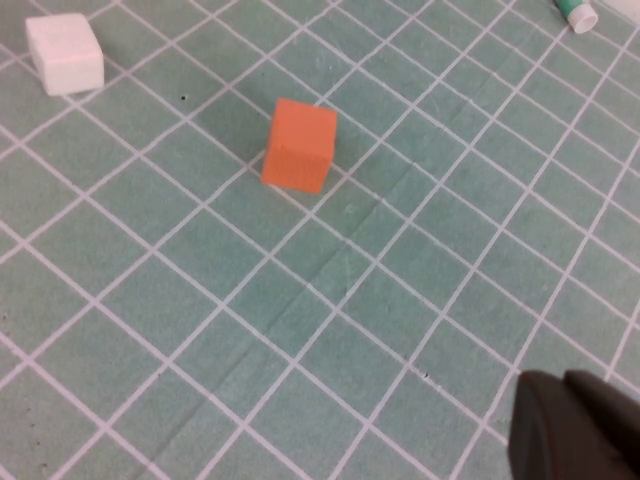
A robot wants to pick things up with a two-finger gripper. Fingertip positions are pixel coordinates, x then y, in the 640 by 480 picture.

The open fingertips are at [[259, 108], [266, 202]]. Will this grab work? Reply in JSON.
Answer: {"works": true}

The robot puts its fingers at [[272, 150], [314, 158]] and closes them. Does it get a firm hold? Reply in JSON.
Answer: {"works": false, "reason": "too_narrow"}

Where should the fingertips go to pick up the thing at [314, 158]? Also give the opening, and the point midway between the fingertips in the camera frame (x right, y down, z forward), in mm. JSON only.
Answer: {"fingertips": [[244, 148], [339, 167]], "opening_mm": 59, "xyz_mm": [-12, -54, 368]}

